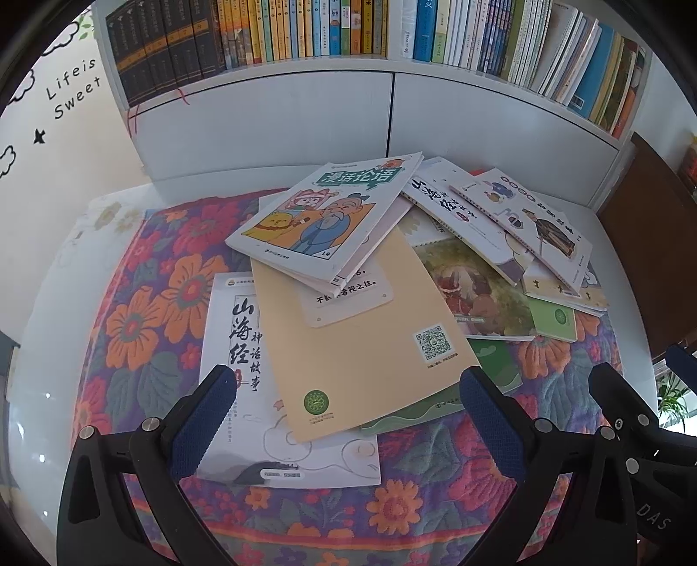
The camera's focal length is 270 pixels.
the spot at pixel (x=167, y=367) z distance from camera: 22.6 cm
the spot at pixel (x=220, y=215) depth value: 34.6 cm
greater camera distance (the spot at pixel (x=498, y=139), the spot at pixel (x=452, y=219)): the spot at pixel (x=498, y=139)
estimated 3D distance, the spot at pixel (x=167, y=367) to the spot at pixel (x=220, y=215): 22.3 cm
